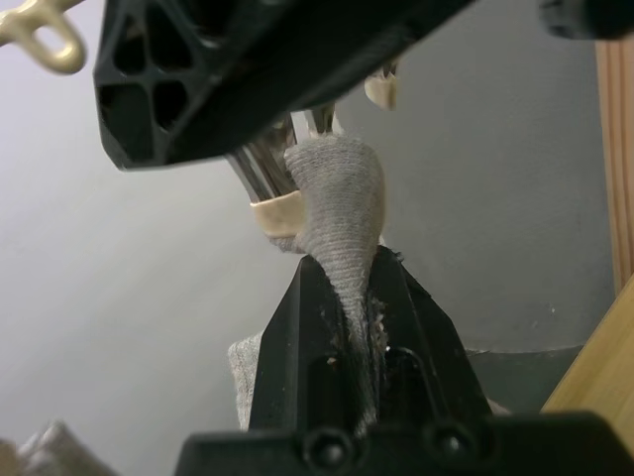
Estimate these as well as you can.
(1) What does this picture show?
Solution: A dark gripper pinches a piece of ribbed grey knitted fabric in front of a plain grey background, with cream-tipped metal clips hanging nearby.
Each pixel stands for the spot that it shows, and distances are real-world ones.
(2) How far is it from the spot at pixel (394, 301) over to the spot at pixel (399, 40)?
Solution: 4.3 cm
(3) How far away from the viewer does the spot at pixel (252, 134) sit?
Solution: 6.9 cm
(4) Compute the depth of the spot at pixel (399, 40) in camera coordinates.
Solution: 5.5 cm
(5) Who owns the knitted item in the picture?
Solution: The photo doesn't show who owns it, so I can't tell.
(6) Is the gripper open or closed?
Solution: Closed on some fabric
